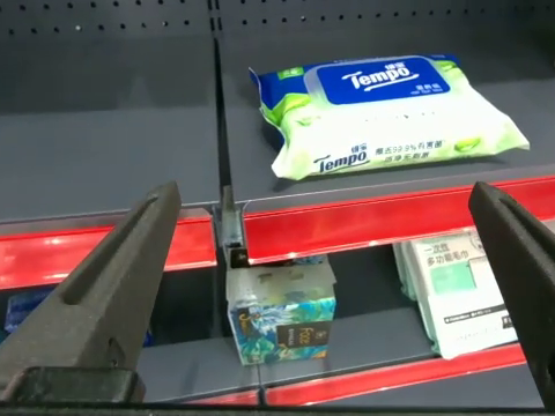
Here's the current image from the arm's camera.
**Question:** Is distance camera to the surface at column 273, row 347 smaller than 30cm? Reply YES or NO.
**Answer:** NO.

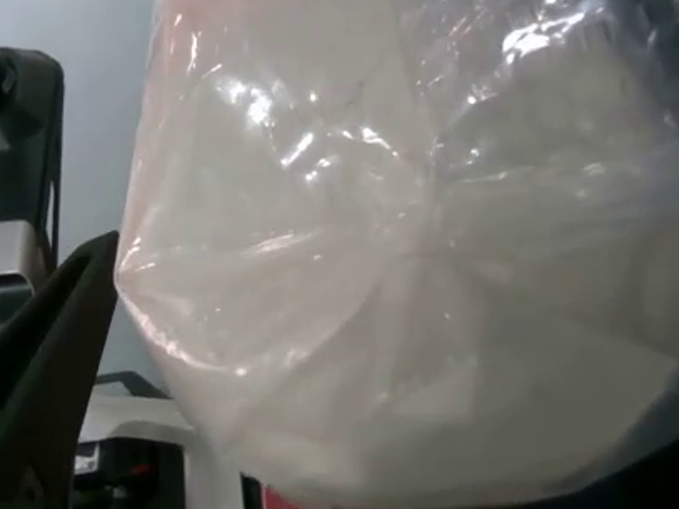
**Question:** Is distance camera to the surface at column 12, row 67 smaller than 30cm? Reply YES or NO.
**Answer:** NO.

